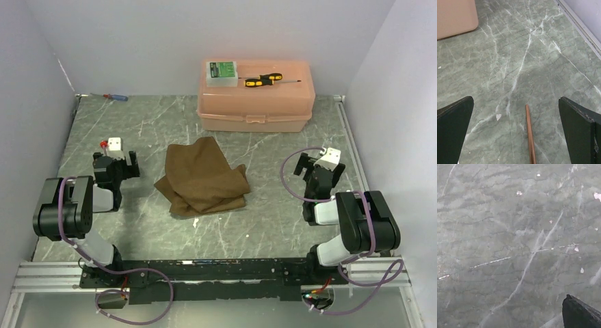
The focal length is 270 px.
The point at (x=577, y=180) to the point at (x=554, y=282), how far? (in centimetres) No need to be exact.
9
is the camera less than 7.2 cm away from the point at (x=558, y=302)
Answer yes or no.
No.
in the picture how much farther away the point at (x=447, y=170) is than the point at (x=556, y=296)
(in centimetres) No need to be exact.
3
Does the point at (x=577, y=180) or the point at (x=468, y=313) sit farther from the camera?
point at (x=577, y=180)
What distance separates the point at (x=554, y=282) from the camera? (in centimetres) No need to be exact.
18
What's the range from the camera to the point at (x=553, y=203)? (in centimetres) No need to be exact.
21
